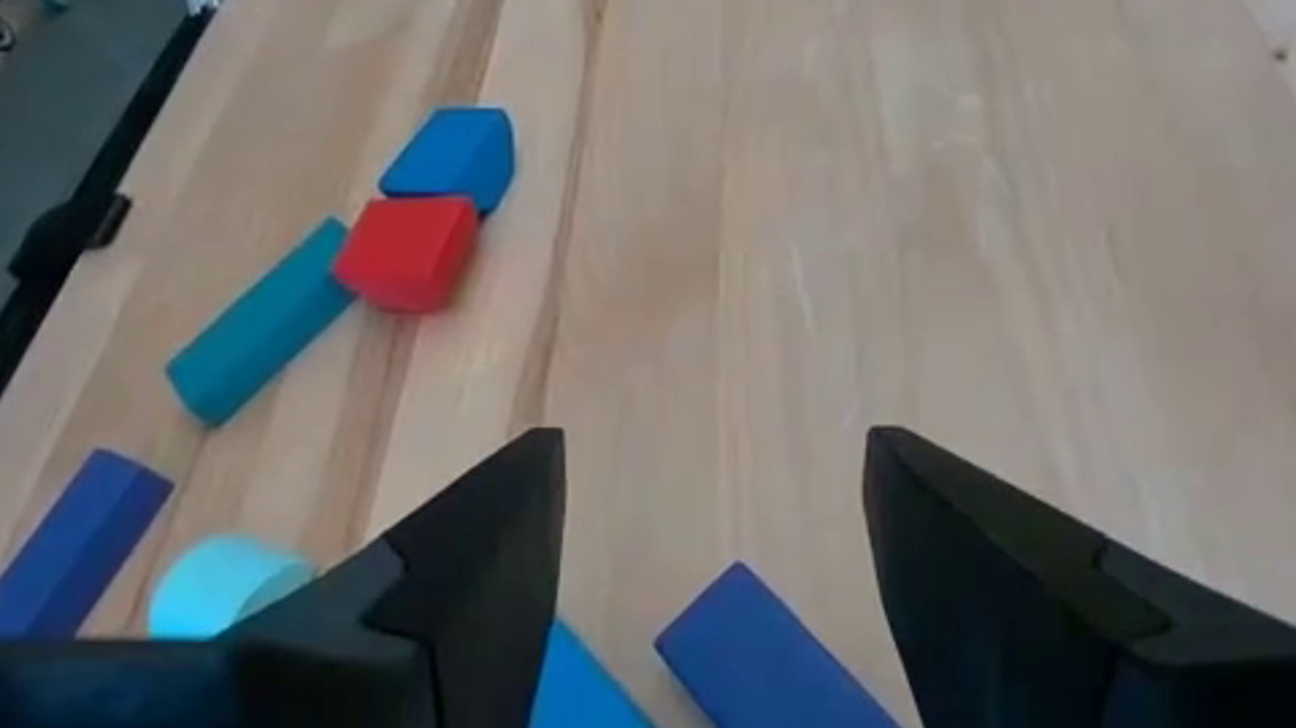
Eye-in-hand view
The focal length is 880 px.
Q: Which direction, as seen by the camera, would carry the red block @ column 401, row 261 toward the stubby blue block @ column 60, row 575 rather than away from it: right or left?
A: left
Q: Which is horizontally closer to the image's right edge, the stubby blue block @ column 60, row 575 or the red block @ column 401, row 261?
A: the red block
